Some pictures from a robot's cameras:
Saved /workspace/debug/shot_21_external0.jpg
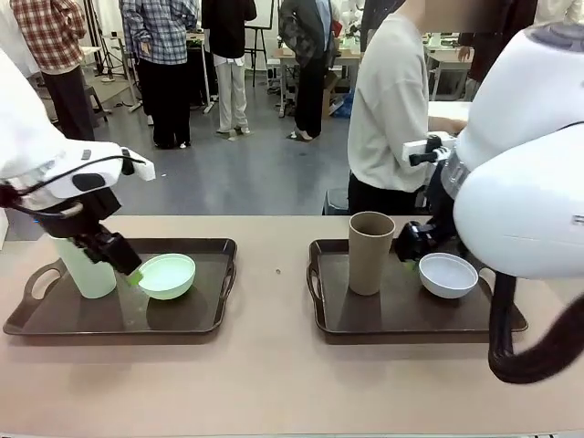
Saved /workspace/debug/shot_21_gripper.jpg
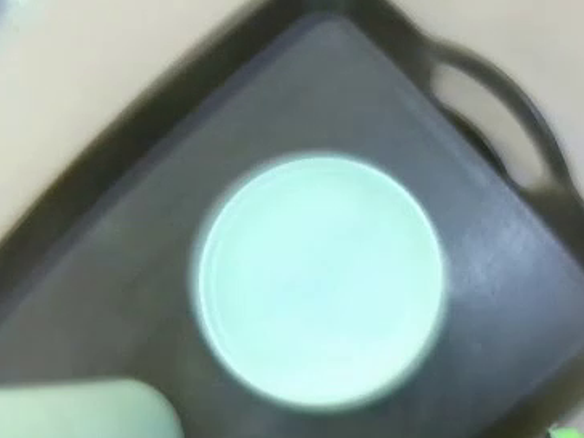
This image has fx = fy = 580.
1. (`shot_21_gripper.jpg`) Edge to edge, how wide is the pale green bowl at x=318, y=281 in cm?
11.4 cm.
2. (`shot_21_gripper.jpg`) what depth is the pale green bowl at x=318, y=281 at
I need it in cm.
27.6 cm.
